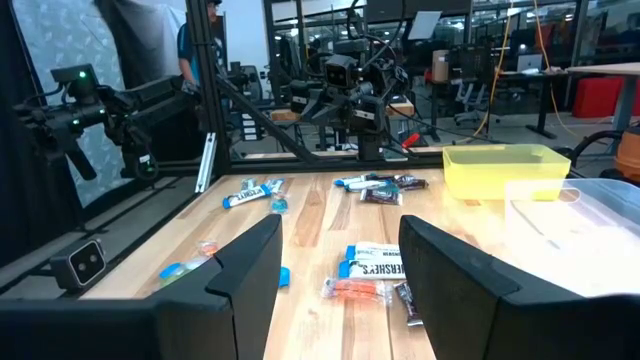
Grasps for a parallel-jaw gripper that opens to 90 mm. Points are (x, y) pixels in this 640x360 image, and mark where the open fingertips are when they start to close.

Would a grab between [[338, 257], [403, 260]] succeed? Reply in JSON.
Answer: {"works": true}

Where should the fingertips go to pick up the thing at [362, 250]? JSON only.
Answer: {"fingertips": [[332, 263], [404, 262]]}

